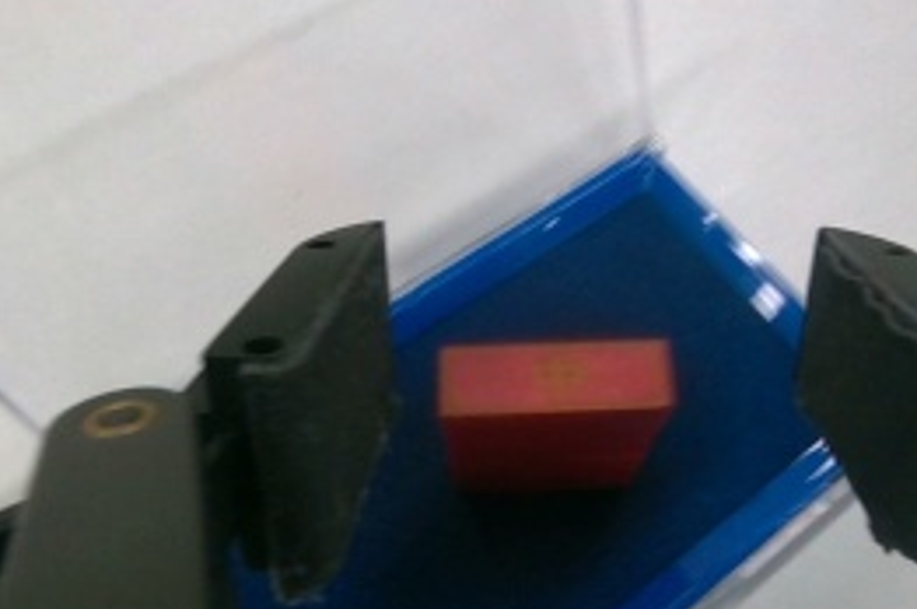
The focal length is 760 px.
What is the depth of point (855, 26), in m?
0.22
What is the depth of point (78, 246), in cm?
17.8
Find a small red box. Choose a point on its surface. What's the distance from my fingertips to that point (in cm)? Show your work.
Where the fingertips would meet: at (579, 320), depth ≈ 10.8 cm
Small red box: at (554, 407), depth ≈ 10.8 cm
Ahead = object depth - fingertip depth = 10.8 - 10.8 = 0.0 cm
Right of the fingertips ≈ -0.4 cm
Down from the fingertips ≈ 1.2 cm
Straight-line distance = √(ahead² + right² + down²) = √(0.0² + (-0.4)² + 1.2²) = 1.3 cm
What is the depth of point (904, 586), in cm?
15.2
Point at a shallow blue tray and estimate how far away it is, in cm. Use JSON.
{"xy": [498, 603], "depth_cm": 13.4}
